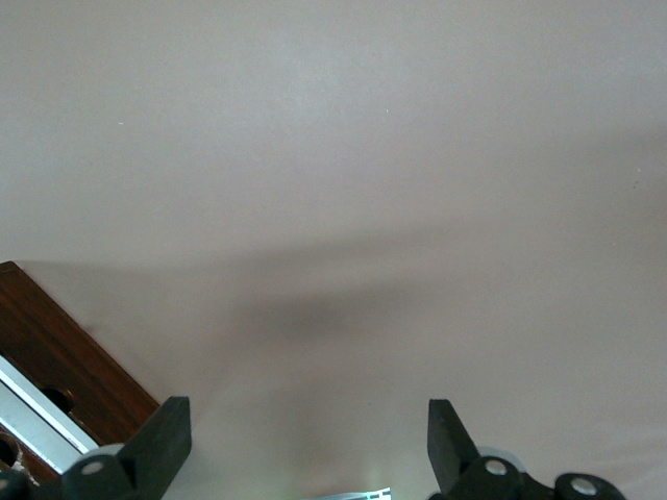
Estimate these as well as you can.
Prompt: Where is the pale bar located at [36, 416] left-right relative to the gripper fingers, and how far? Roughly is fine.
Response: left: 30 centimeters

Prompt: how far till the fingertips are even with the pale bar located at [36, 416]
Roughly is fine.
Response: 24 centimeters

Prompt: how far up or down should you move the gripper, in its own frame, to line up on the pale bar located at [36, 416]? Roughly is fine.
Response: down: 16 centimeters

